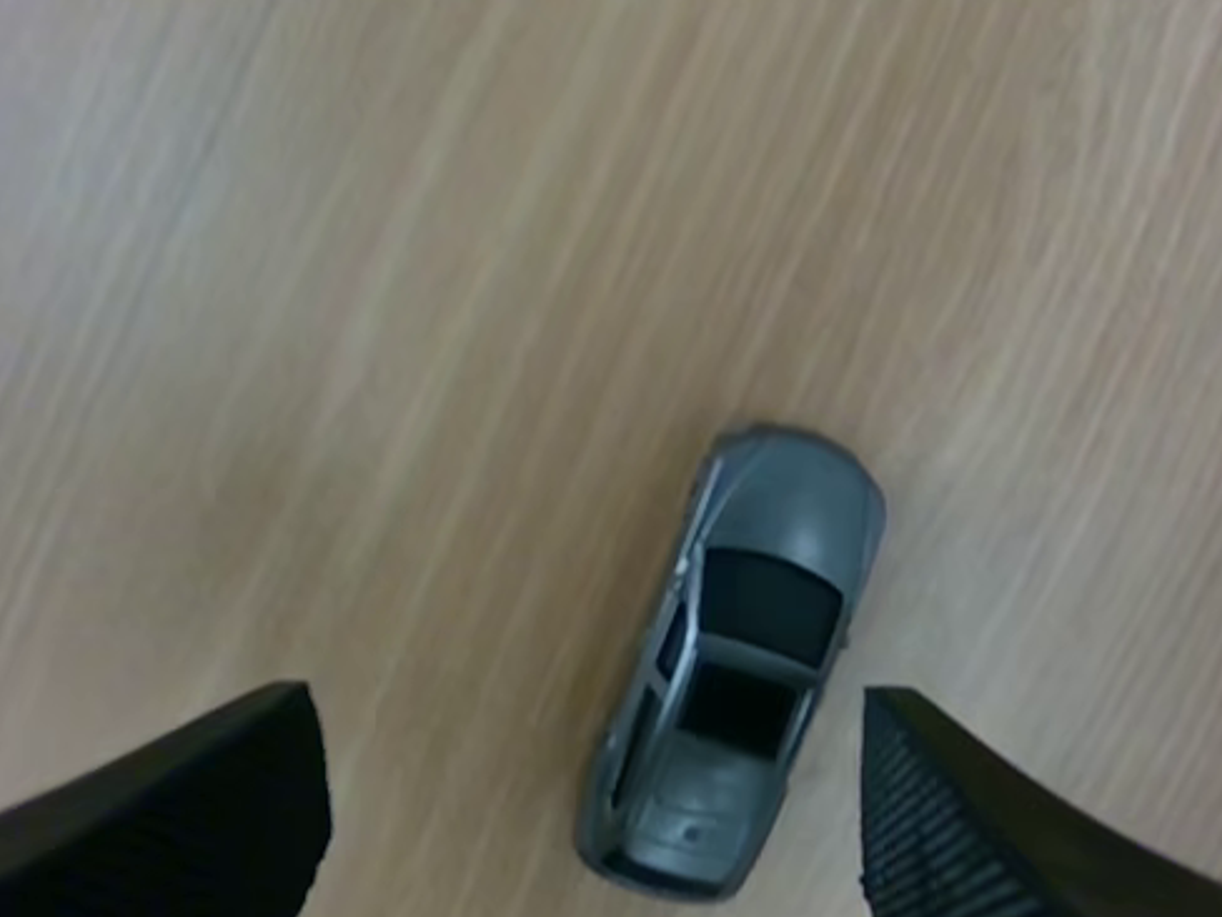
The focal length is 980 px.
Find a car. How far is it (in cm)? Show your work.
Location: (734, 662)
Endpoints: (645, 887), (817, 438)
Apparent size = sqrt((817 - 645)^2 + (887 - 438)^2) = 481 px
Actual size: about 6.8 cm
Distance = focal length * actual size / apparent size = 980 * 6.8 / 481 = 13.9 cm
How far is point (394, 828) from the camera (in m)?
0.147
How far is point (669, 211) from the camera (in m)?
0.136
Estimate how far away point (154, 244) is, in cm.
13.1
